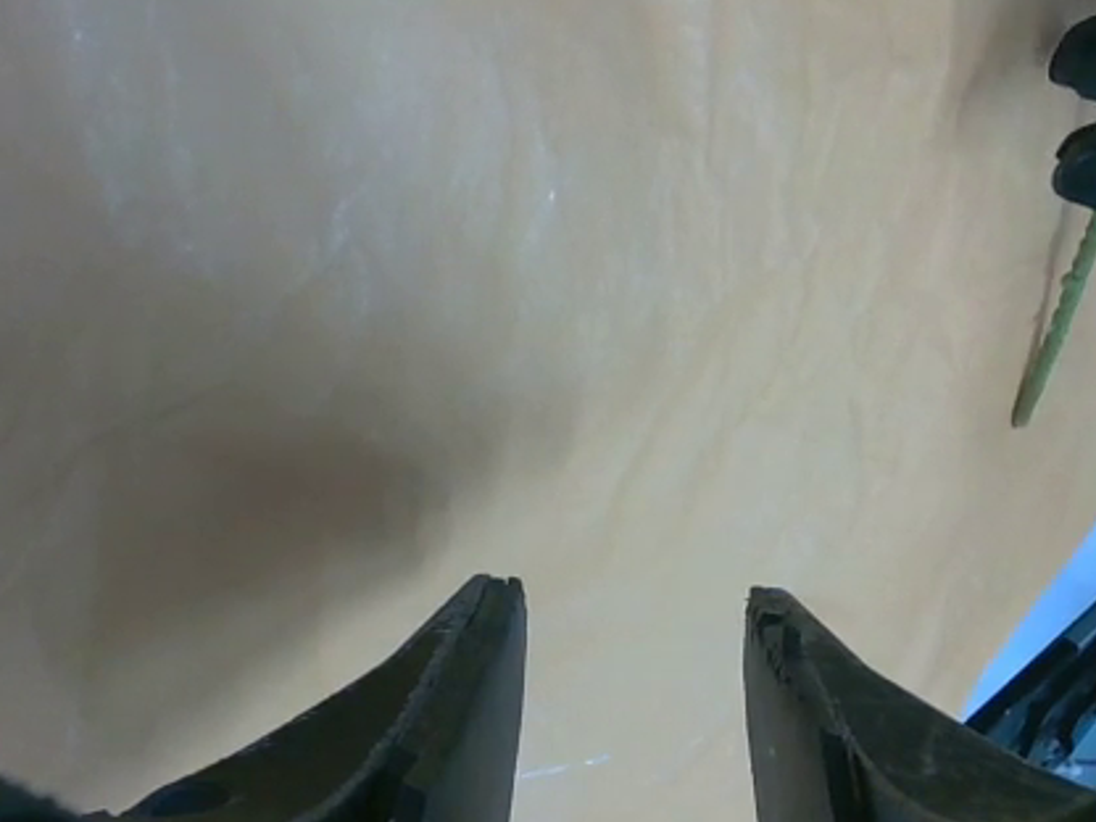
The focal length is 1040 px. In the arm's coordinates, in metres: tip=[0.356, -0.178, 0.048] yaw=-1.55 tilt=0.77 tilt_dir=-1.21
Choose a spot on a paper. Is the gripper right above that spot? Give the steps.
Paper: at (330, 225)
Going straight down, the gripper lands at: (498, 499)
Offset right in the picture ~ -0.021 m
Offset up in the picture ~ 0.053 m
Picture right, in the arm's axes = (cos(yaw), sin(yaw)) = (cos(-1.55), sin(-1.55)) = (0.021, -1.000)
Picture up, in the arm's axes = (-sin(yaw), cos(yaw)) = (1.000, 0.021)
Move = offset right * picture right + offset up * picture up = -0.021 * (0.021, -1.000) + 0.053 * (1.000, 0.021) = (0.053, 0.022) m
Target = tip + move = (0.356, -0.178) + (0.053, 0.022) = (0.409, -0.156) m
Length of the move = sqrt(0.053**2 + 0.022**2) = 0.057 m
Lined up (within 0.02 m)? 0.057 >= 0.02, so no
